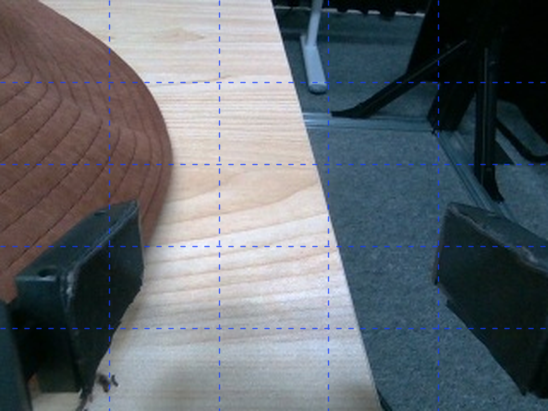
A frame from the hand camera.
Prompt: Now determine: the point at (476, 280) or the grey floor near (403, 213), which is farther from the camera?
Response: The grey floor near (403, 213).

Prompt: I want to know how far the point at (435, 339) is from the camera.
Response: Roughly 782 millimetres.

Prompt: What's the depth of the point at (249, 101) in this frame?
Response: Roughly 227 millimetres.

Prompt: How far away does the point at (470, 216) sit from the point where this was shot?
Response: Roughly 88 millimetres.

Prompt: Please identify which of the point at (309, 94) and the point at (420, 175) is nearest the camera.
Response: The point at (420, 175).

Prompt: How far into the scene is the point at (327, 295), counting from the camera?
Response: Roughly 140 millimetres.

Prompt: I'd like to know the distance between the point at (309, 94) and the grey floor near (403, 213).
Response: Roughly 617 millimetres.

